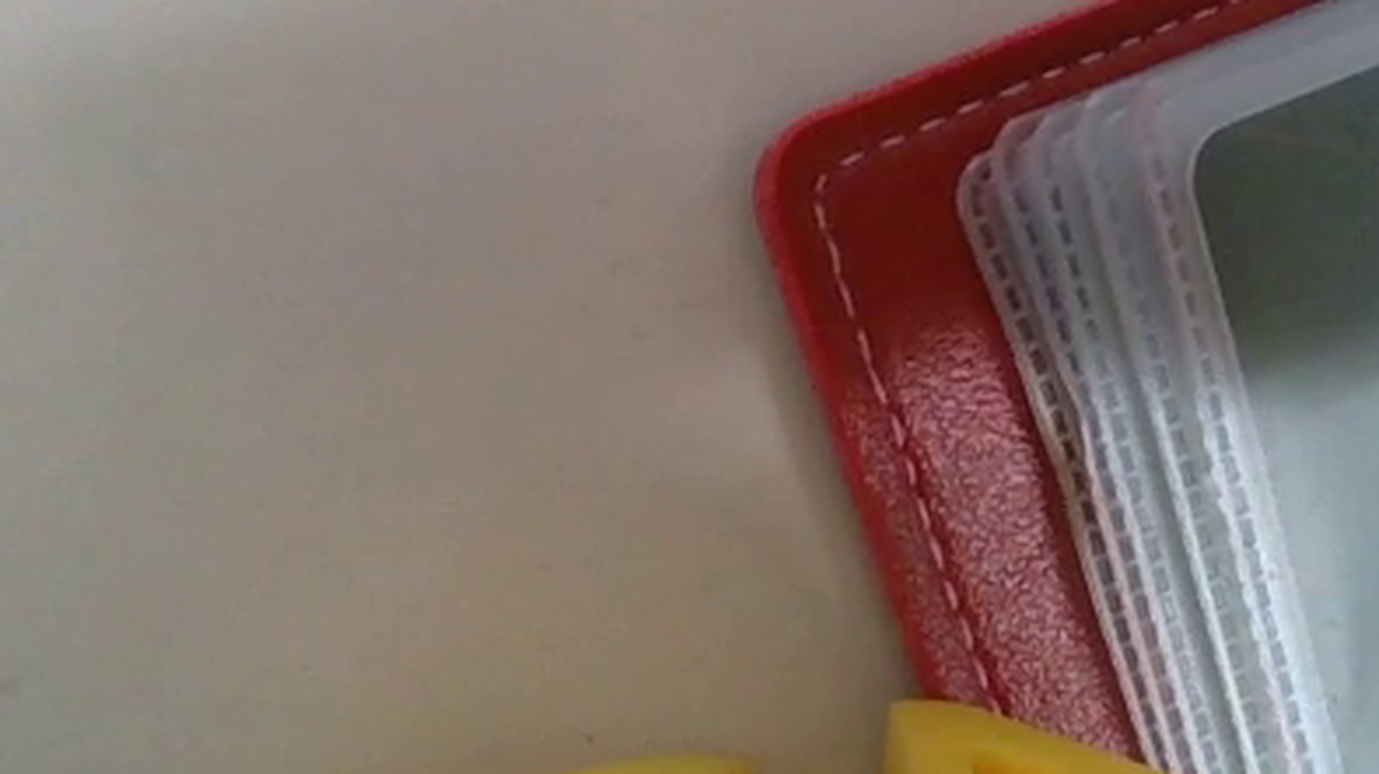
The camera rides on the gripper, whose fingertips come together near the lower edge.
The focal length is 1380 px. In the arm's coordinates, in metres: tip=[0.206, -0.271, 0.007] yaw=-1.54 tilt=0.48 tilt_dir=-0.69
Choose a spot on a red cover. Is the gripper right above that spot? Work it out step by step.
Red cover: at (953, 478)
Going straight down, the gripper lands at: (801, 769)
Gap right in the picture ≈ 0.007 m
Gap up in the picture ≈ 0.023 m
Picture right, in the arm's axes = (cos(yaw), sin(yaw)) = (cos(-1.54), sin(-1.54)) = (0.031, -1.000)
Picture up, in the arm's axes = (-sin(yaw), cos(yaw)) = (1.000, 0.031)
Move = gap right * picture right + gap up * picture up = 0.007 * (0.031, -1.000) + 0.023 * (1.000, 0.031) = (0.023, -0.006) m
Target = tip + move = (0.206, -0.271) + (0.023, -0.006) = (0.229, -0.277) m
Length of the move = sqrt(0.023^2 + (-0.006)^2) = 0.024 m
Lined up (within 0.02 m)? 0.024 >= 0.02, so no
